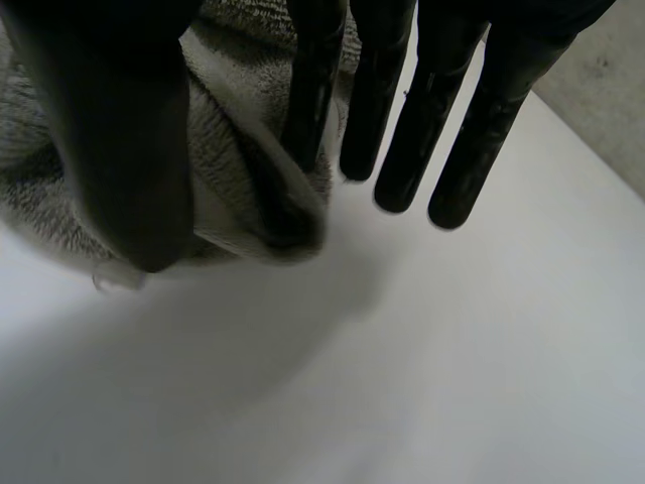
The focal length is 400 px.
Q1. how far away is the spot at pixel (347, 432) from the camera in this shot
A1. 23.8 centimeters

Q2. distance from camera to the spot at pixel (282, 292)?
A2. 26.8 centimeters

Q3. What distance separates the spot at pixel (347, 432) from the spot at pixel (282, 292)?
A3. 9.5 centimeters

